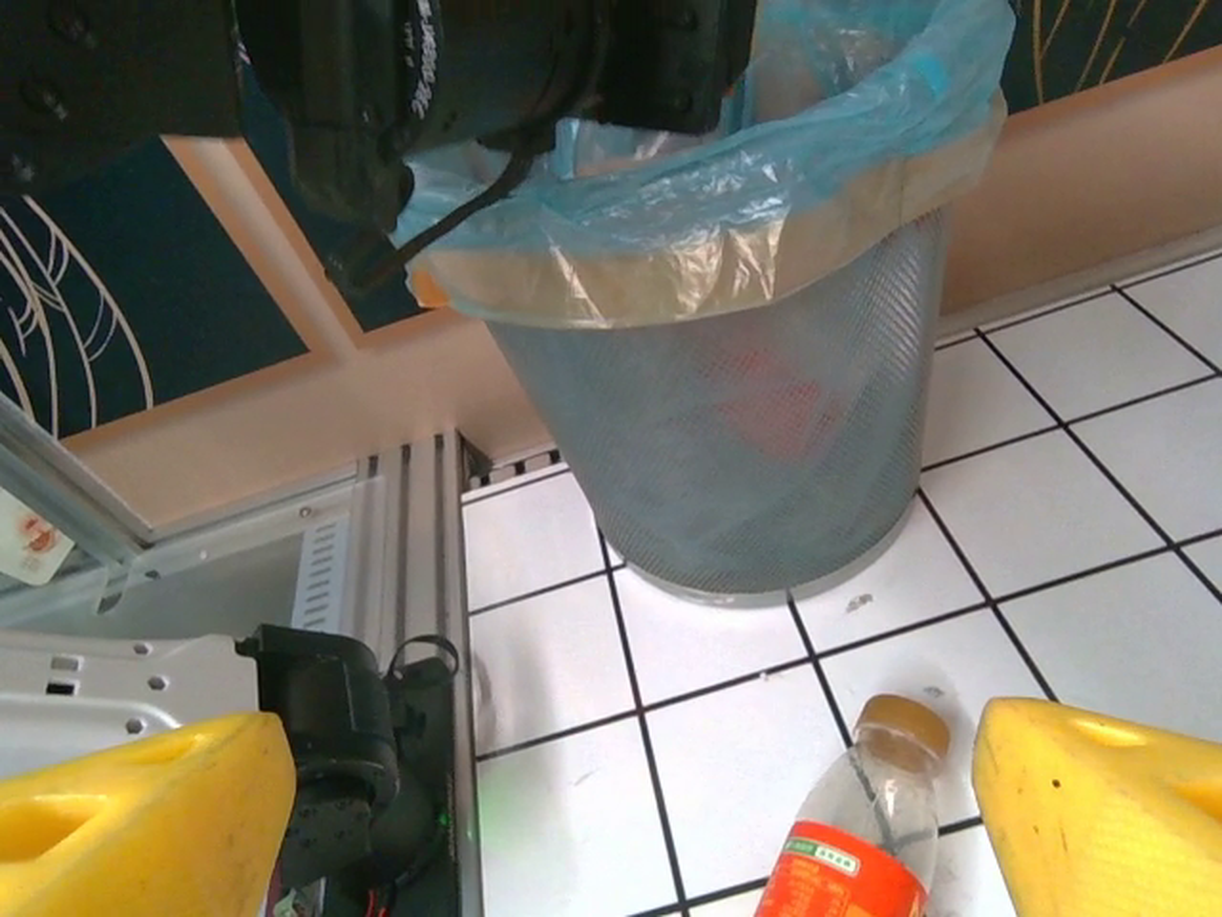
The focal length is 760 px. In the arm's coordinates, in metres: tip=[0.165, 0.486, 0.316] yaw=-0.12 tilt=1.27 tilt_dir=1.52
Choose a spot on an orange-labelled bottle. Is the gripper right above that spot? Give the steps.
Orange-labelled bottle: at (839, 851)
Spot straight below the gripper: below the image
Error right in the image: about 0.029 m
Error up in the image: about 0.065 m
Image right, in the arm's axes = (cos(yaw), sin(yaw)) = (cos(-0.12), sin(-0.12)) = (0.993, -0.120)
Image up, in the arm's axes = (-sin(yaw), cos(yaw)) = (0.120, 0.993)
Move = error right * image right + error up * image up = 0.029 * (0.993, -0.120) + 0.065 * (0.120, 0.993) = (0.037, 0.061) m
New position = tip + move = (0.165, 0.486) + (0.037, 0.061) = (0.202, 0.547) m
Length of the move = sqrt(0.037^2 + 0.061^2) = 0.071 m
Lined up (within 0.02 m)? 0.071 >= 0.02, so no
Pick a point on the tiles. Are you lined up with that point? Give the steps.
Tiles: at (1070, 629)
Spot straight below the gripper: below the image
Error right in the image: about 0.168 m
Error up in the image: about 0.175 m
Image right, in the arm's axes = (cos(yaw), sin(yaw)) = (cos(-0.12), sin(-0.12)) = (0.993, -0.120)
Image up, in the arm's axes = (-sin(yaw), cos(yaw)) = (0.120, 0.993)
Move = error right * image right + error up * image up = 0.168 * (0.993, -0.120) + 0.175 * (0.120, 0.993) = (0.188, 0.154) m
New position = tip + move = (0.165, 0.486) + (0.188, 0.154) = (0.353, 0.640) m
Length of the move = sqrt(0.188^2 + 0.154^2) = 0.243 m
Lined up (within 0.02 m)? 0.243 >= 0.02, so no
